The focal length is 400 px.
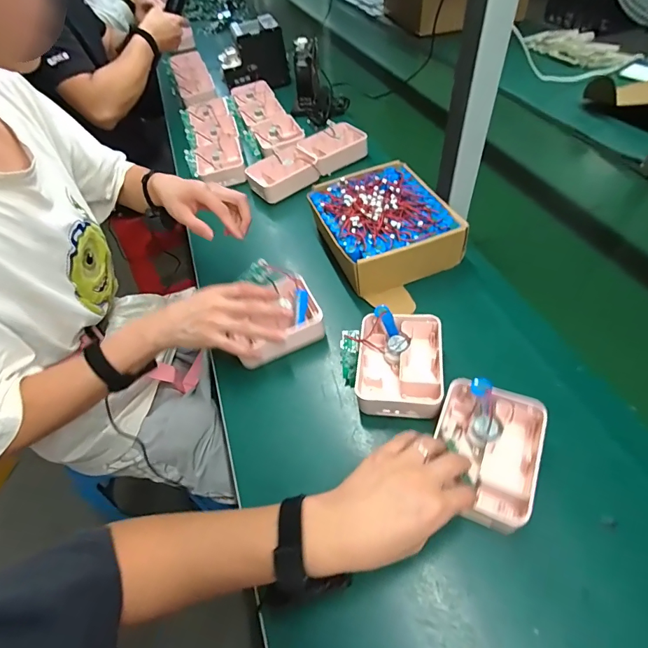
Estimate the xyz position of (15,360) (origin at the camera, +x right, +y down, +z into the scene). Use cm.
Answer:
(-38.0, 4.5, 49.0)

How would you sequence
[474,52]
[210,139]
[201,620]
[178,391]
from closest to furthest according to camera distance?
[474,52] → [178,391] → [210,139] → [201,620]

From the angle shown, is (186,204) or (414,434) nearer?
(414,434)

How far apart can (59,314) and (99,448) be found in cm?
23.4

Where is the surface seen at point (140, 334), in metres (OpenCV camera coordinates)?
(-0.236, 0.013, 0.510)

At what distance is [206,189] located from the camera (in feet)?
1.889

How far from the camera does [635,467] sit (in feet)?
1.329

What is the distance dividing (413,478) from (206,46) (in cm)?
183.9

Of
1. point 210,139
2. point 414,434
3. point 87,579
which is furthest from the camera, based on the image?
point 210,139

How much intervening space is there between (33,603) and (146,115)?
4.707ft

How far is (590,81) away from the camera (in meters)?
0.895

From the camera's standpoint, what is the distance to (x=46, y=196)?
21.49 inches

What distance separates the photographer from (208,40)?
1.578m

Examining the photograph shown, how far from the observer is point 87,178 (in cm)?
68.2

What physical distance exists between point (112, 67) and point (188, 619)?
1.545 metres

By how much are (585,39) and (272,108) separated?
2.923 ft

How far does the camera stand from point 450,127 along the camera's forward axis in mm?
534

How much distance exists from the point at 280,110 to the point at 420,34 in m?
0.741

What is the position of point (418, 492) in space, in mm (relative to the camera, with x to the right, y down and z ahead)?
(77, 138, 324)

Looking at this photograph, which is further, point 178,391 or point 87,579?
point 178,391

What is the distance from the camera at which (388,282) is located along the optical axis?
23.22 inches

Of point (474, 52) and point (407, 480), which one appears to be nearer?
point (407, 480)

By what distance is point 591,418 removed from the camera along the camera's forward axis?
44.5 cm
